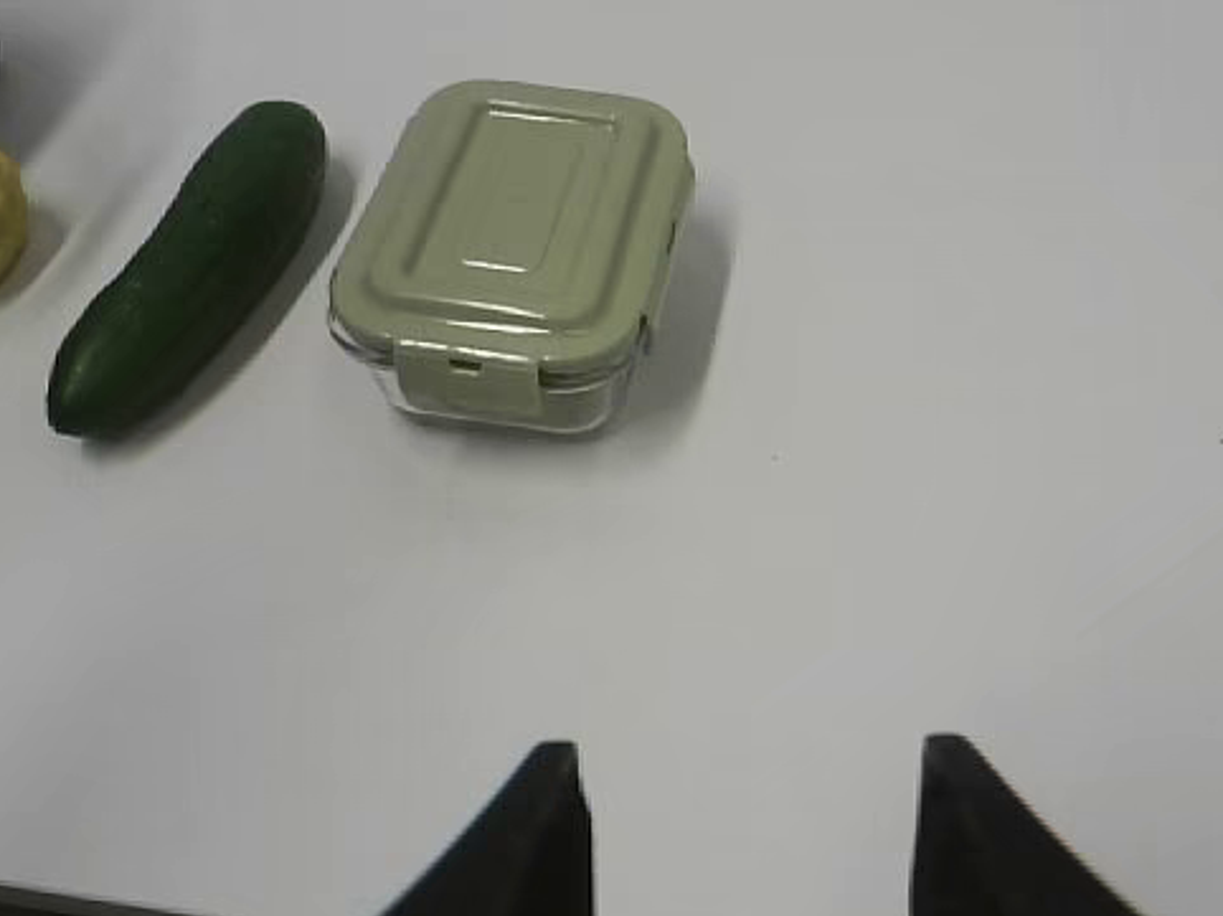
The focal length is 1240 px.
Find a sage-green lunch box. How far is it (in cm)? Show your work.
Pixel: (501, 277)
Edge pixels: (363, 213), (662, 294)
Apparent size = sqrt((662 - 363)^2 + (294 - 213)^2) = 310 px
True size ≈ 10.6 cm
Distance from the camera = focal length * true size / apparent size = 1240 * 10.6 / 310 = 42.4 cm
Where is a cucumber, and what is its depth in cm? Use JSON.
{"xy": [229, 234], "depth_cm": 44.4}
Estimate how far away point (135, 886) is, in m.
0.34
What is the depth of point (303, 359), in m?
0.46
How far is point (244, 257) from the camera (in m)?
0.45
